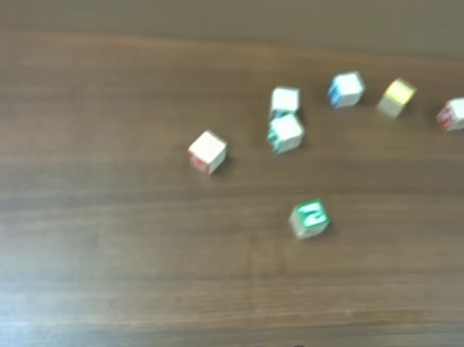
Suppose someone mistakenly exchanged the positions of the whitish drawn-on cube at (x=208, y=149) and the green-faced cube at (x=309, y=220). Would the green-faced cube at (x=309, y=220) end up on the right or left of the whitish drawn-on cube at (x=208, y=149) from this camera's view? Left
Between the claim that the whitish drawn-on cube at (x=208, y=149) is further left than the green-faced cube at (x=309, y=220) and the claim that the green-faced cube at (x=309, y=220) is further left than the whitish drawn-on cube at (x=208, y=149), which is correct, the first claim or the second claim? The first claim
